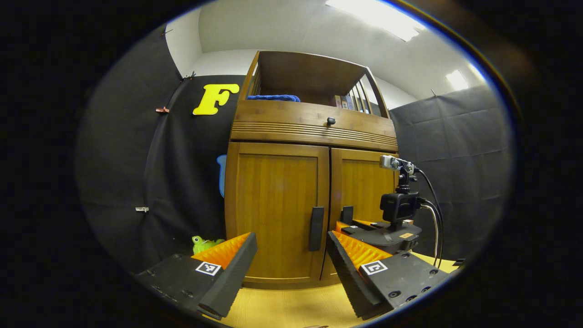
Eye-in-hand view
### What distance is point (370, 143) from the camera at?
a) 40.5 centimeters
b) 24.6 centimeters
a)

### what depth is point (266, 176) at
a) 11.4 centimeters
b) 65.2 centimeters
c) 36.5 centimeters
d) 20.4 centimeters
c)

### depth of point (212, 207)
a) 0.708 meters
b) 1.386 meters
a)

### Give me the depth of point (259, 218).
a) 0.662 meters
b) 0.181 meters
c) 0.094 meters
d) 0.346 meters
d)

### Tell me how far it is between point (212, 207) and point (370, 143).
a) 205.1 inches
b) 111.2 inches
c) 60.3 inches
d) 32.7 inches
d)

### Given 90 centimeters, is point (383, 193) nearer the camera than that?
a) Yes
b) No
a)

